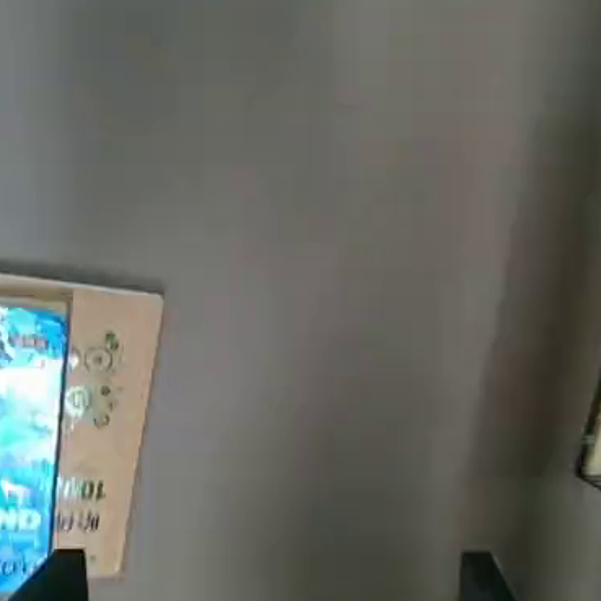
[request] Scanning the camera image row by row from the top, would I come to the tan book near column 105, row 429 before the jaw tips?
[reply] Yes.
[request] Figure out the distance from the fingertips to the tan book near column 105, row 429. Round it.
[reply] About 35 cm straight-line.
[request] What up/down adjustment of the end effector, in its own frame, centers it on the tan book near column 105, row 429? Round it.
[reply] It's 4 cm down.
